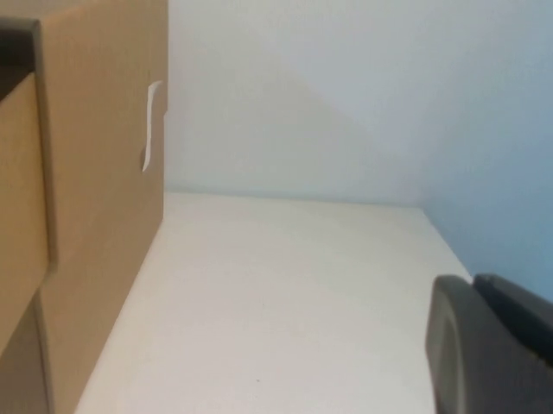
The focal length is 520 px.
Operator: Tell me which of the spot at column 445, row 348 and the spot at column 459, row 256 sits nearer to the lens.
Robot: The spot at column 445, row 348
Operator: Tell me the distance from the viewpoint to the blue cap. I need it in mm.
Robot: Not in frame
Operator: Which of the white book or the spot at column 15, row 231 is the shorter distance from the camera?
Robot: Not in frame
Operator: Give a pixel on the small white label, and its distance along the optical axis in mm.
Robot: column 149, row 122, 516 millimeters
